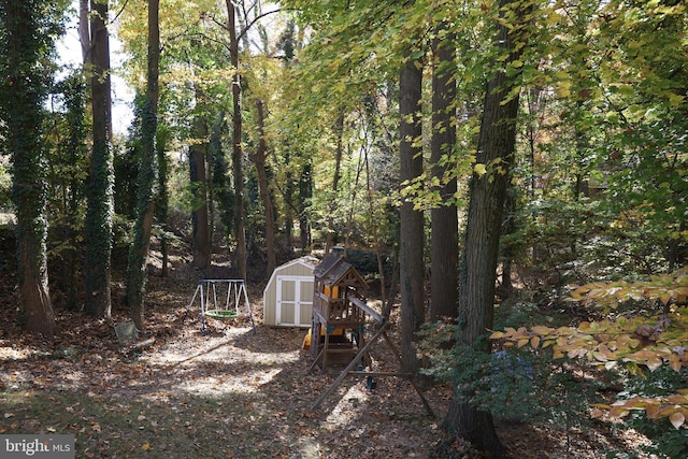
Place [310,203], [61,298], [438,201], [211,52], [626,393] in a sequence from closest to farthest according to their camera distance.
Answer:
[626,393] → [438,201] → [61,298] → [211,52] → [310,203]

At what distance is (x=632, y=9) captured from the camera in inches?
176

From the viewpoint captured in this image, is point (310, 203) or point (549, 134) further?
point (310, 203)

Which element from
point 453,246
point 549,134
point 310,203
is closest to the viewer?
point 453,246

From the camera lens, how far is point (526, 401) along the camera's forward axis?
16.4 ft

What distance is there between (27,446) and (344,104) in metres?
5.42

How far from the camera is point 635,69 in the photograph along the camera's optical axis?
197 inches

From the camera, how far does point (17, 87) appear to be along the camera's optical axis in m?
8.45

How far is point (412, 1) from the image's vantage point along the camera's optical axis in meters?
5.44

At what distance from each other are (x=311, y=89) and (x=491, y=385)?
4137 millimetres

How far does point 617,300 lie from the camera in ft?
9.09

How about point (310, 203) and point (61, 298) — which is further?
point (310, 203)

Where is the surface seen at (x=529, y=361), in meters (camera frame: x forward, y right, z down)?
(5.44, 2.25, 1.60)

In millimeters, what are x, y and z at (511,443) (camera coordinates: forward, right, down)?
(6719, 2502, 3202)

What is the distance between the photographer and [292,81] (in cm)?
569

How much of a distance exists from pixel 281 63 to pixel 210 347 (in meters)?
10.0

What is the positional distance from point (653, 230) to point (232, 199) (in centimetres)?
1708

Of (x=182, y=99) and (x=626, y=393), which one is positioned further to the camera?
(x=182, y=99)

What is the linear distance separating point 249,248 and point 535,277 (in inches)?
510

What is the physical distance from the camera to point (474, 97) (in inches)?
453

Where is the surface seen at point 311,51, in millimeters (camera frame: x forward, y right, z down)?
(5621, -411, -2235)

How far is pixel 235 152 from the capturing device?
14.9 meters

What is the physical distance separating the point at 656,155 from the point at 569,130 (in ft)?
26.0
